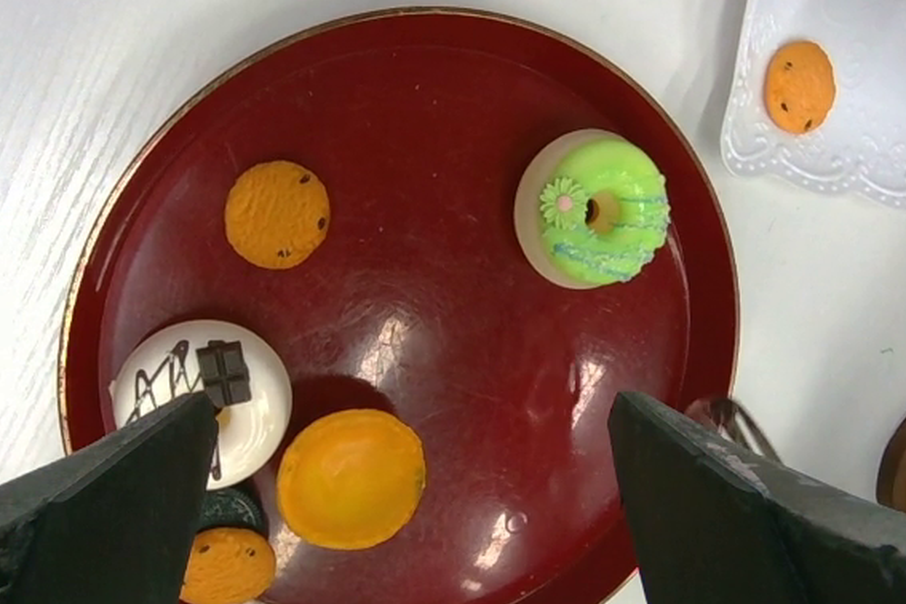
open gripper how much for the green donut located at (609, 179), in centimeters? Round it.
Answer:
around 5 cm
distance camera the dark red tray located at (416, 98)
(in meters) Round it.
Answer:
around 0.29 m
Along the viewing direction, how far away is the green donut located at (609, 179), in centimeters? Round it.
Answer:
around 29 cm
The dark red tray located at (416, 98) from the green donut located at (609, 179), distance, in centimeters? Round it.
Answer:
around 9 cm
